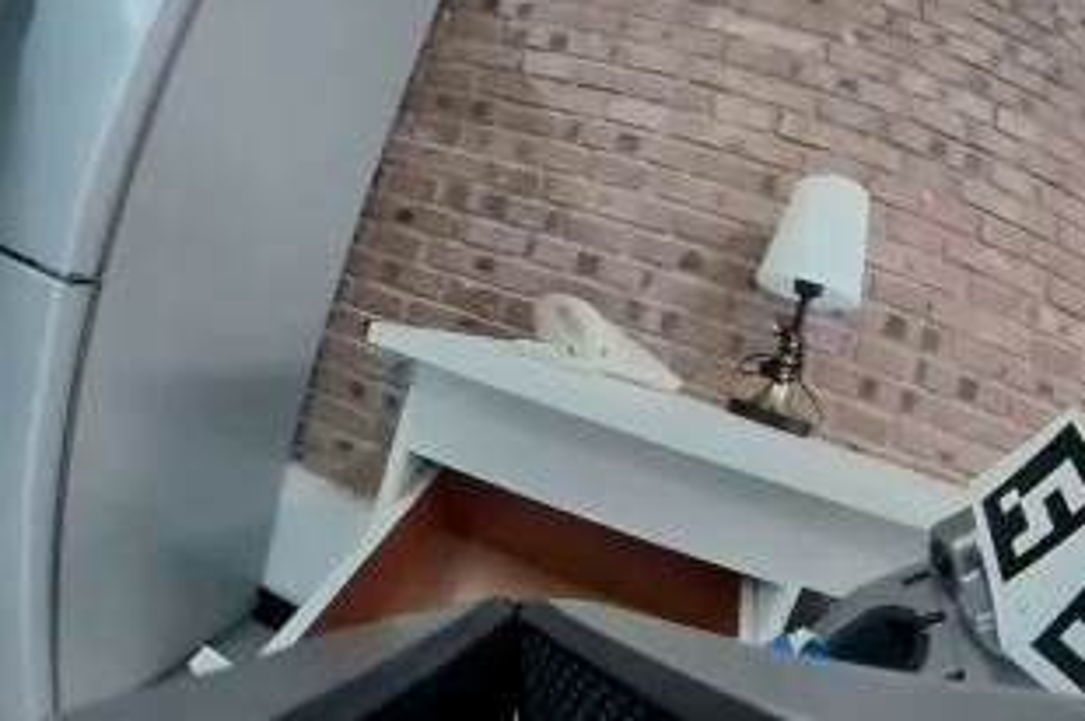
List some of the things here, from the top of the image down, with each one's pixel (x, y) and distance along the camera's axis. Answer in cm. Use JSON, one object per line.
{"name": "white table lamp", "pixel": [817, 253], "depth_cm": 67.6}
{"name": "white desk with drawer", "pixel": [509, 470], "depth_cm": 38.6}

